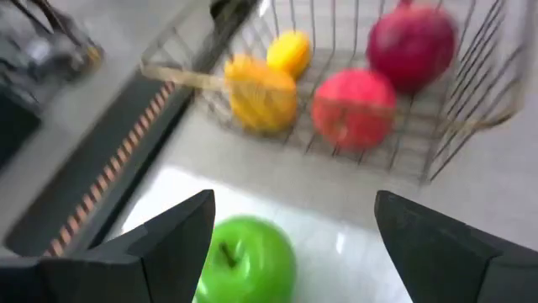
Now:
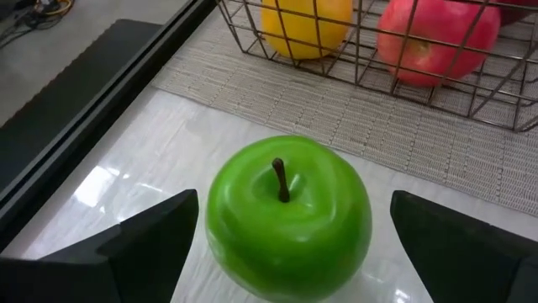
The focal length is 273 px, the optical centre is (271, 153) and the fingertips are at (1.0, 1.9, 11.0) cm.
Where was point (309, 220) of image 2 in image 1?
[247, 279]
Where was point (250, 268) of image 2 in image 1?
out of view
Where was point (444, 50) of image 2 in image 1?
[354, 128]
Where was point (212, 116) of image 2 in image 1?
[203, 182]
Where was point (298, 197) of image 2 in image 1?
[240, 263]
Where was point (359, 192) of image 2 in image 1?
[284, 254]
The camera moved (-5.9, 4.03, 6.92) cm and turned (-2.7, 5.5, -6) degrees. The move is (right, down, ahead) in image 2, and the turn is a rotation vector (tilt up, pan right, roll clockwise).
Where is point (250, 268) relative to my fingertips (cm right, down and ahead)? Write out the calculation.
In image 1: out of view, so can't triangulate
Depth: about 10.2 cm
Right of the camera = (x - centre x) * depth / focal length = (250 - 271) * 10.2 / 273 = -0.8 cm
Down from the camera = (y - centre y) * depth / focal length = (268 - 153) * 10.2 / 273 = 4.3 cm
From the fingertips = (right, down, depth) - fingertips = (-0.8, 4.3, 10.2) - (1.0, 1.9, 11.0) = (-1.8, 2.4, -0.8) cm
If I closed now, would that point be between the fingertips? no
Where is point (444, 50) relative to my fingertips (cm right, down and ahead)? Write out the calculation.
In image 1: (354, 128)
Lens distortion: small
Corrected for the turn = (354, 128) rotated by (2.7, -5.5, 6) degrees = (329, 123)
Parallax in x = 329 - 444 = -115 px
Pixels from centre = 329 - 271 = 58 px
Depth = (focal length * move right - pixels from centre * move ahead) / parallax = (273 * (-5.9) - 58 * 6.92) / (-115) = (-1610.7 - 401.36) / (-115) = -2012.06 / (-115) = 17.5 cm
Right of the camera = (x - centre x) * depth / focal length = (444 - 271) * 17.5 / 273 = 11.1 cm
Down from the camera = (y - centre y) * depth / focal length = (50 - 153) * 17.5 / 273 = -6.6 cm
From the fingertips = (right, down, depth) - fingertips = (11.1, -6.6, 17.5) - (1.0, 1.9, 11.0) = (10.1, -8.5, 6.5) cm
If I closed now, would that point be between the fingertips? no
